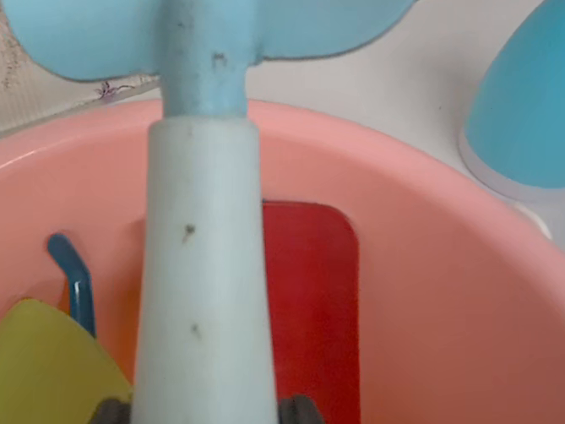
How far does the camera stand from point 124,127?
0.175 metres

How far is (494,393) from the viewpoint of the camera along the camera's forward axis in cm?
17.3

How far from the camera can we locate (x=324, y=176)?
0.182 meters

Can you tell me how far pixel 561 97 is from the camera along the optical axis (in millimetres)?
353

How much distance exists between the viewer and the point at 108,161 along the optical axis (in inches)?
7.03

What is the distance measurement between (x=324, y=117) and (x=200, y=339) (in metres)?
0.113

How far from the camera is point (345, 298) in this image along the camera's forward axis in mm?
194

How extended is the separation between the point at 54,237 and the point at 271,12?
0.423ft

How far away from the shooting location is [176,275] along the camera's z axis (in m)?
0.078

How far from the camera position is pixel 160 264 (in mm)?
79

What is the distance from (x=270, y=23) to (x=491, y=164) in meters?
0.348

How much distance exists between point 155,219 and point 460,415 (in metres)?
0.135

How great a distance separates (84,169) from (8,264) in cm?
3.7

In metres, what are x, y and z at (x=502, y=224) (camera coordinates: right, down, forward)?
(0.056, 0.001, 0.161)

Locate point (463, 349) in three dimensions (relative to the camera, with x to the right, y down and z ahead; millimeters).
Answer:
(49, 34, 178)

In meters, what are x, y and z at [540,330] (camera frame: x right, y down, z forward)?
(0.062, 0.025, 0.157)

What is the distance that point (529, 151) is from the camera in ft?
1.250
